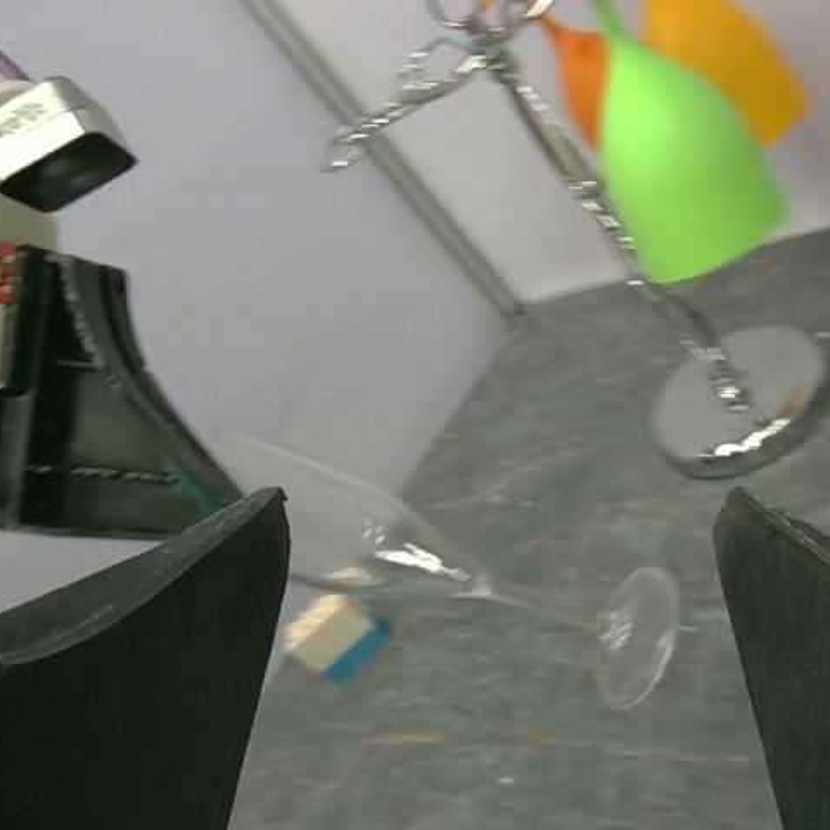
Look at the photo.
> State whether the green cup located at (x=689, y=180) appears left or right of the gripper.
Right, judging by the image.
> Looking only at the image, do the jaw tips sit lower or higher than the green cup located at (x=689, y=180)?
In the image, the jaw tips appear lower than the green cup located at (x=689, y=180).
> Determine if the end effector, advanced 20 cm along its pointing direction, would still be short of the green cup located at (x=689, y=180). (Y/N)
Y.
